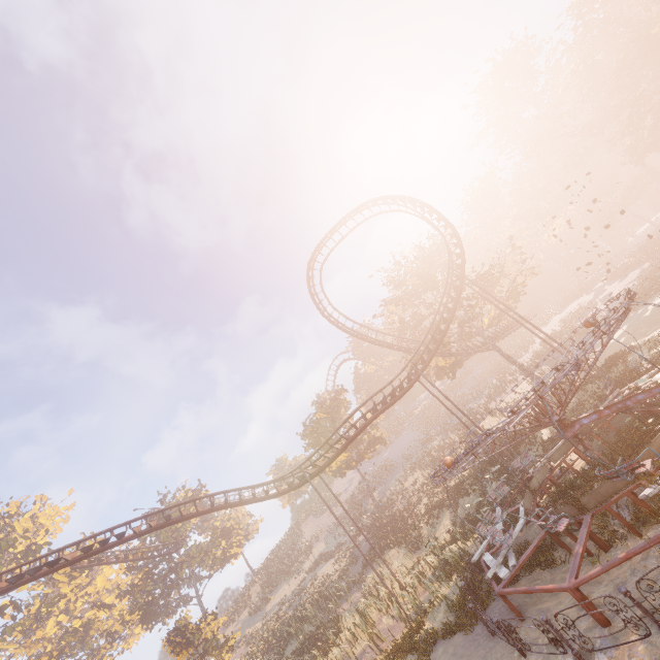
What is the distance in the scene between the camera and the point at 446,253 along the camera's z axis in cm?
3603

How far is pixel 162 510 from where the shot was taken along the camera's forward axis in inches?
803

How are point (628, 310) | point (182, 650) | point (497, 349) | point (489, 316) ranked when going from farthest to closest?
1. point (489, 316)
2. point (497, 349)
3. point (182, 650)
4. point (628, 310)

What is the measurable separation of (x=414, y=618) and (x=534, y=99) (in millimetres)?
75818

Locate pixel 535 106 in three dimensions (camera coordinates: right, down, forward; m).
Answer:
(36.72, -39.85, 58.91)

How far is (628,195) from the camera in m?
55.2

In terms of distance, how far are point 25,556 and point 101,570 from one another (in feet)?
34.1

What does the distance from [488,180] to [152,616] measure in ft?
269

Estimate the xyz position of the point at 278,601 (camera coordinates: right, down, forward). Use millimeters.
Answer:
(-6395, 34044, 41344)

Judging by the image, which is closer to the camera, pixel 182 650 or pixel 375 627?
pixel 375 627

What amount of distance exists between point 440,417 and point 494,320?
22.5 m

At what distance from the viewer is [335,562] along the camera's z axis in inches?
1487

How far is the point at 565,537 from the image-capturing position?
1216cm

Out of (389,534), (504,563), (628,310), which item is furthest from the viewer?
(389,534)

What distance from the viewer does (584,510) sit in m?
12.3

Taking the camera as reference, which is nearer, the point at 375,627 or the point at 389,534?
the point at 375,627

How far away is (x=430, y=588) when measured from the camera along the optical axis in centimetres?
1694

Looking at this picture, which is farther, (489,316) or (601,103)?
(601,103)

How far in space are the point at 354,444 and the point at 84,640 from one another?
38.0 meters

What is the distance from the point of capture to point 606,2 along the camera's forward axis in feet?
153

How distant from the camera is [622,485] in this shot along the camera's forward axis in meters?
8.92

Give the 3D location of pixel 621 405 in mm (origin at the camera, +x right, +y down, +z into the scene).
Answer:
(10539, 2742, 11938)

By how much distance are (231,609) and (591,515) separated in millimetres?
60907
